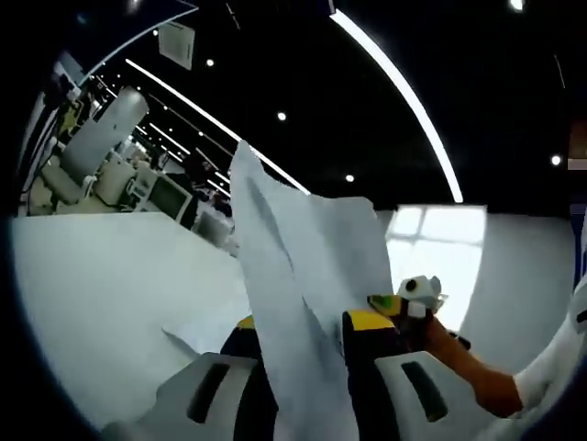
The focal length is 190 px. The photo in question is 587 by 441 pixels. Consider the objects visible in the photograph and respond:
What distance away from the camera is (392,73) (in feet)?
3.965

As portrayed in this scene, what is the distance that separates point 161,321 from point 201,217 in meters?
2.407

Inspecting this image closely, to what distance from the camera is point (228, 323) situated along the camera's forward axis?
0.244 m

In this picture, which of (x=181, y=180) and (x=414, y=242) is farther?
(x=414, y=242)

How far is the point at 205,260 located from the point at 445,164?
7.830 feet

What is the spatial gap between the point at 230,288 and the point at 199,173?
9.115 feet

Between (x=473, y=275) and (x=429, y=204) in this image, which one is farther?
(x=429, y=204)

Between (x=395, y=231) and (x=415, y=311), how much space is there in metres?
3.215

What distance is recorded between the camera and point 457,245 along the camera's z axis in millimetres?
2149

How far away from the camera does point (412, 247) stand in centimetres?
274.0

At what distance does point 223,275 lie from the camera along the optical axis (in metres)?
0.507

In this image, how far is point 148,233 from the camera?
35.5cm

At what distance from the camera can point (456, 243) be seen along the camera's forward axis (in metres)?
2.178

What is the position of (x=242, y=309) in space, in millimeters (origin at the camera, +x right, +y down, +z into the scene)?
(-137, 175, 339)

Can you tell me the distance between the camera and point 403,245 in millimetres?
2890

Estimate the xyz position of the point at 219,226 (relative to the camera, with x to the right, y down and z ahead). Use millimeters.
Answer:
(-1152, 69, 2233)

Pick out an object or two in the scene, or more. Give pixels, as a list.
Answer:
- white bench (101,294)
- raised paper (304,265)
